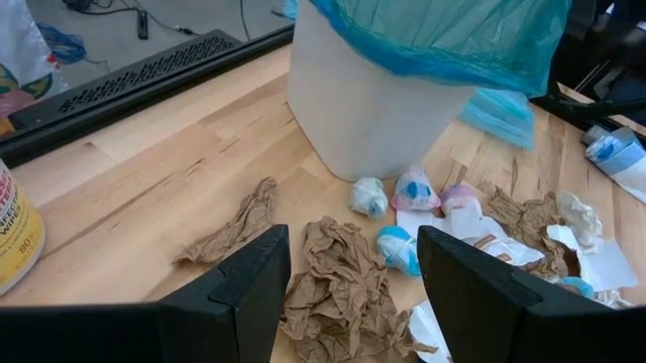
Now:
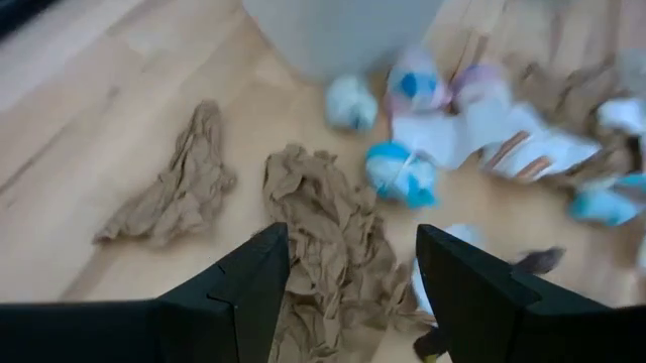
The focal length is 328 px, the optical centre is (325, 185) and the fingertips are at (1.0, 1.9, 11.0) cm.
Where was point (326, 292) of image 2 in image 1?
[352, 316]
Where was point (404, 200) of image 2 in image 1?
[405, 269]
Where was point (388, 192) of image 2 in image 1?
[393, 261]
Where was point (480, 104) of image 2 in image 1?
[461, 210]
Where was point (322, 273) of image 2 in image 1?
[349, 304]
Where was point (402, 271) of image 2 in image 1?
[403, 315]
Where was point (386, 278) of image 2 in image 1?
[391, 319]
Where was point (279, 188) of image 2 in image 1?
[316, 244]
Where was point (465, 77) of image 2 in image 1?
[450, 192]
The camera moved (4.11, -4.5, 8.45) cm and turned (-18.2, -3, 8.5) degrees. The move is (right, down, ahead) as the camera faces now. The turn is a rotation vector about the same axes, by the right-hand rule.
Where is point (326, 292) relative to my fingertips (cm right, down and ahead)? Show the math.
Match in image 1: (352, 316)
Lens distortion: small
Corrected for the turn = (352, 316) rotated by (18.2, 3, -8.5) degrees = (378, 200)
Parallax in y = 200 - 292 = -92 px
Pixels from centre = 200 - 185 = 15 px
Depth = (focal length × move down - pixels from centre × move ahead) / parallax = (328 × (-4.5) - 15 × 8.45) / (-92) = (-1476 - 126.75) / (-92) = -1602.75 / (-92) = 17.4 cm
Right of the camera = (x - centre x) × depth / focal length = (326 - 325) × 17.4 / 328 = 0.1 cm
Down from the camera = (y - centre y) × depth / focal length = (292 - 185) × 17.4 / 328 = 5.7 cm
From the fingertips = (right, down, depth) - fingertips = (0.1, 5.7, 17.4) - (1.0, 1.9, 11.0) = (-0.9, 3.8, 6.4) cm
Between the fingers? no
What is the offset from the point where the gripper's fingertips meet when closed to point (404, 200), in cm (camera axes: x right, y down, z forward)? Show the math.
Match in image 1: (405, 269)
Lens distortion: small
Corrected for the turn = (405, 269) rotated by (18.2, 3, -8.5) degrees = (425, 150)
Parallax in y = 150 - 200 = -50 px
Pixels from centre = 150 - 185 = -35 px
Depth = (focal length × move down - pixels from centre × move ahead) / parallax = (328 × (-4.5) - (-35) × 8.45) / (-50) = (-1476 - (-295.75)) / (-50) = -1180.25 / (-50) = 23.6 cm
Right of the camera = (x - centre x) × depth / focal length = (404 - 325) × 23.6 / 328 = 5.7 cm
Down from the camera = (y - centre y) × depth / focal length = (200 - 185) × 23.6 / 328 = 1.1 cm
From the fingertips = (right, down, depth) - fingertips = (5.7, 1.1, 23.6) - (1.0, 1.9, 11.0) = (4.7, -0.8, 12.6) cm
Between the fingers? no
